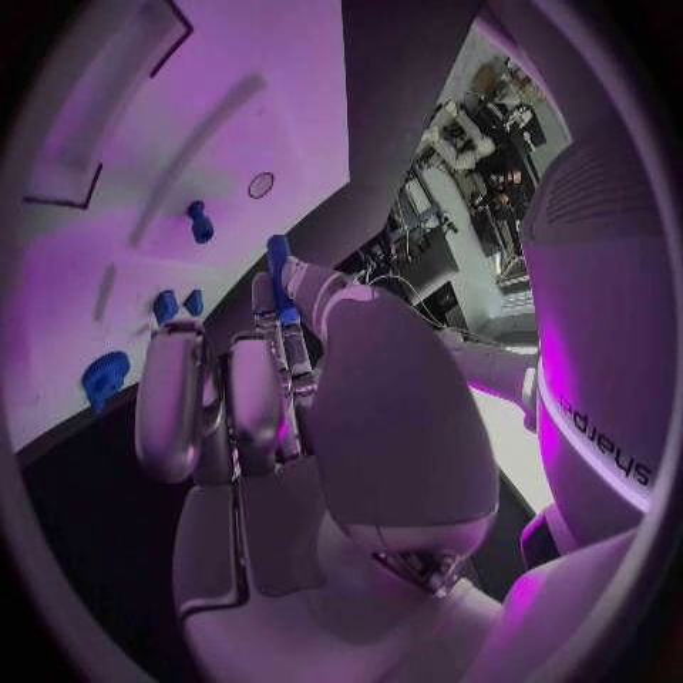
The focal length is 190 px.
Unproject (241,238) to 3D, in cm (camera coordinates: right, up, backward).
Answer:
(-9.0, 7.9, -16.0)

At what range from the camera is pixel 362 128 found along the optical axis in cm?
13.4

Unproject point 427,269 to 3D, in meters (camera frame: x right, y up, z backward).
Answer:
(0.732, 0.460, -1.393)

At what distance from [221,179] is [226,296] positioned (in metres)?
0.18

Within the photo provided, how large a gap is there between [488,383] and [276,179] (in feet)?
1.57

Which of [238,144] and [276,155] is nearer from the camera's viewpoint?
[238,144]

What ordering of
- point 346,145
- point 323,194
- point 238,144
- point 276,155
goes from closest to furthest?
point 238,144, point 276,155, point 346,145, point 323,194

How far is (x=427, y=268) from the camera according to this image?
139.1 cm

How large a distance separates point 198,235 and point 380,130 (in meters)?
0.19

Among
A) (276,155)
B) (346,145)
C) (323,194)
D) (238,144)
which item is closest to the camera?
(238,144)

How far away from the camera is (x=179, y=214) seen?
0.277ft

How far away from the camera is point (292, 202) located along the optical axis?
0.559 ft

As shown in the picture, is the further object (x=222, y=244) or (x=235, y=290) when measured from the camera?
(x=235, y=290)

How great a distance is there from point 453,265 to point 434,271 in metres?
0.16

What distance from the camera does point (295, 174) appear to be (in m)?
0.14

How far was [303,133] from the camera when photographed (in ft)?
0.34

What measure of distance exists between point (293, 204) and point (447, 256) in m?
1.55

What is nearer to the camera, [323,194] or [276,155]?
[276,155]

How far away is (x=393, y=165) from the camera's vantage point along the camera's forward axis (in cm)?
23.6

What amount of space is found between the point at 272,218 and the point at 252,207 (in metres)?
0.04

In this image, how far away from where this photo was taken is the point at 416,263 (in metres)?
1.41

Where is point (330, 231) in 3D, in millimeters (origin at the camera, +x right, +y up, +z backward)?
(-9, 158, -321)

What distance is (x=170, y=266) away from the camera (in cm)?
11.2
